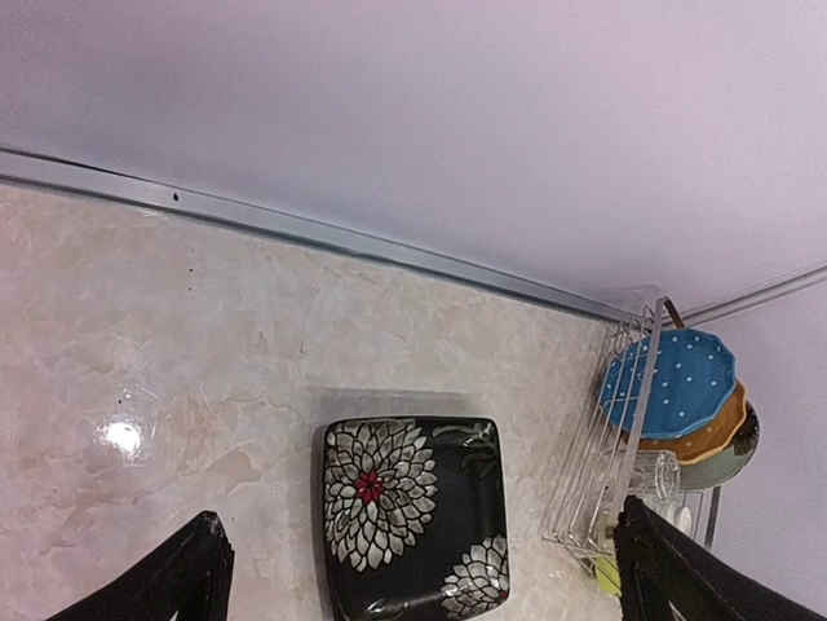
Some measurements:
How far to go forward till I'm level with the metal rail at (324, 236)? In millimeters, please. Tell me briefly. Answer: About 352 mm.
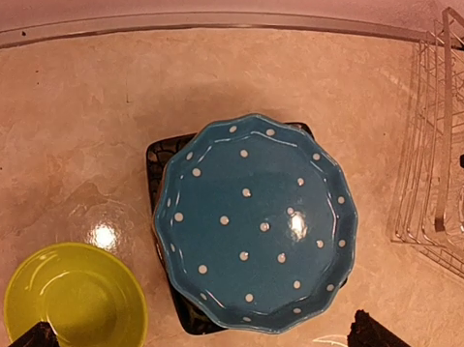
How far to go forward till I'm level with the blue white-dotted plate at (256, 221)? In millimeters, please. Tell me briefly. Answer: About 189 mm.
